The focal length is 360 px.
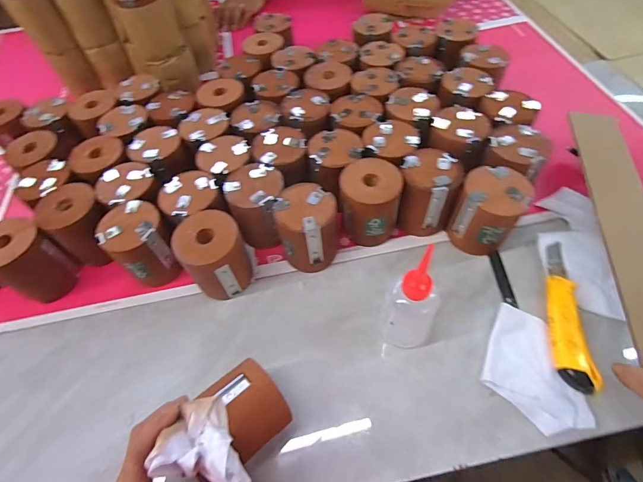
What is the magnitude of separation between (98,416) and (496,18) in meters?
1.11

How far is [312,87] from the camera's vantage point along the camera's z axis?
592 mm

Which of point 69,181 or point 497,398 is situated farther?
point 69,181

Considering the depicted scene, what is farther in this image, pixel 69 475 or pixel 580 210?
pixel 580 210

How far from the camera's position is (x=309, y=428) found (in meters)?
0.41

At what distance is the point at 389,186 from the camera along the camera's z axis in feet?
1.53

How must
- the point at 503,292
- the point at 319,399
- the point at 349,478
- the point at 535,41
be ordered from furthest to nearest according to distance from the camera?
the point at 535,41
the point at 503,292
the point at 319,399
the point at 349,478

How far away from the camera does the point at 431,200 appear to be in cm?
48.0

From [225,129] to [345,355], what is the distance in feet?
1.21

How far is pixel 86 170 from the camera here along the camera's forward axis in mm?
519

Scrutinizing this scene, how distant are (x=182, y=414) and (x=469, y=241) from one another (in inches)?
15.80

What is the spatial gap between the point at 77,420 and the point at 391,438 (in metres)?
0.36

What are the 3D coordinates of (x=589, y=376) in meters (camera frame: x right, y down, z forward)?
(0.289, 0.146, 0.413)

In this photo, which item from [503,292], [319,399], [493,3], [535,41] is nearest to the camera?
[319,399]

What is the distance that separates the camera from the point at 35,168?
531 millimetres

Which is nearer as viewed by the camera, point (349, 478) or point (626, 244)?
point (349, 478)

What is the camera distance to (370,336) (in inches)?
18.48

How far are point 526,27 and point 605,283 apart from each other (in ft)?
2.19

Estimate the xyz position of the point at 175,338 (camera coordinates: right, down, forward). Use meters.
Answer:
(-0.192, 0.127, 0.477)

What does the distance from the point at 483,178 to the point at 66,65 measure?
32.49 inches

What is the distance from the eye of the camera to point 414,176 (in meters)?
0.47

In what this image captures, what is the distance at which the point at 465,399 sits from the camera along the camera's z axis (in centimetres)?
42.6

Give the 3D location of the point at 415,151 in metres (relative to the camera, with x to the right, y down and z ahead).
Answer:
(0.128, -0.123, 0.499)
